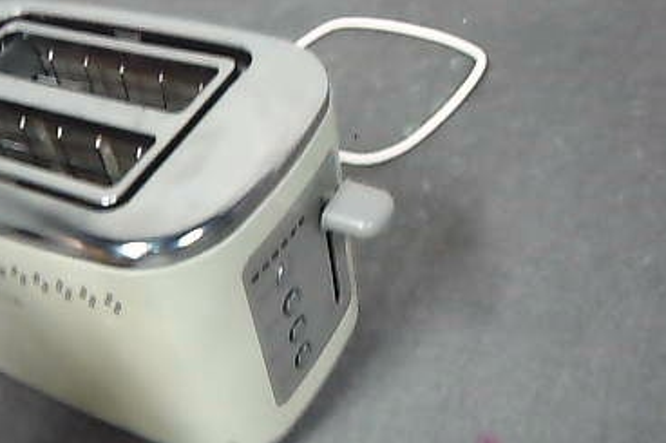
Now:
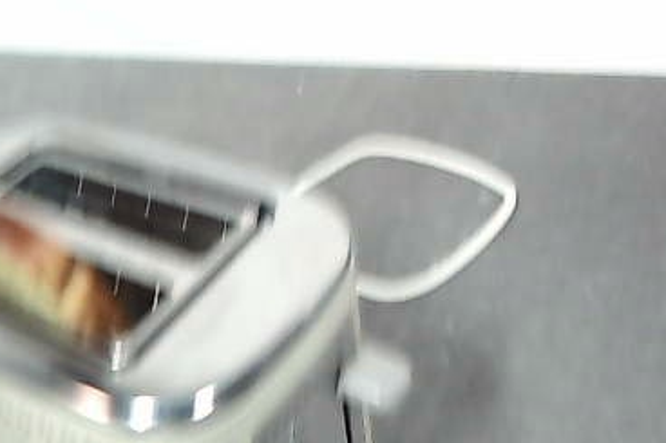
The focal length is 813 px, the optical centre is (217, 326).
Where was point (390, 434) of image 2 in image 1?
[373, 289]
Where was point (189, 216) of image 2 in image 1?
[164, 67]
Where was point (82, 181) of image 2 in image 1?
[53, 45]
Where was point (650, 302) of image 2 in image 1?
[619, 148]
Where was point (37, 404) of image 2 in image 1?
[27, 252]
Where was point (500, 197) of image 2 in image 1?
[471, 59]
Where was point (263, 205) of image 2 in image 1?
[238, 52]
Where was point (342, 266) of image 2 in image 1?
[321, 106]
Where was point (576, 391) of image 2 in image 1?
[550, 235]
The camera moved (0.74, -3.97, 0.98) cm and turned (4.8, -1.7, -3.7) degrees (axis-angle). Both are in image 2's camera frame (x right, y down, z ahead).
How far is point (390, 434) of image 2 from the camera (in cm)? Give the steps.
Match in image 1: (373, 289)
Lens distortion: small
Corrected for the turn = (373, 289) rotated by (-4.8, 1.7, 3.7) degrees = (398, 368)
Parallax in y = 368 − 434 = -66 px
Pixels from centre = 368 − 326 = 42 px
Depth = (focal length × move down − pixels from centre × move ahead) ÷ parallax = (813 × (-3.97) − 42 × 0.98) ÷ (-66) = (-3227.61 − 41.16) ÷ (-66) = -3268.77 ÷ (-66) = 49.5 cm
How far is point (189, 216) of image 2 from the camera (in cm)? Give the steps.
Match in image 1: (164, 67)
Lens distortion: small
Corrected for the turn = (164, 67) rotated by (-4.8, 1.7, 3.7) degrees = (203, 138)
Parallax in y = 138 − 216 = -78 px
Pixels from centre = 138 − 326 = -188 px
Depth = (focal length × move down − pixels from centre × move ahead) ÷ parallax = (813 × (-3.97) − (-188) × 0.98) ÷ (-78) = (-3227.61 − (-184.24)) ÷ (-78) = -3043.37 ÷ (-78) = 39.0 cm
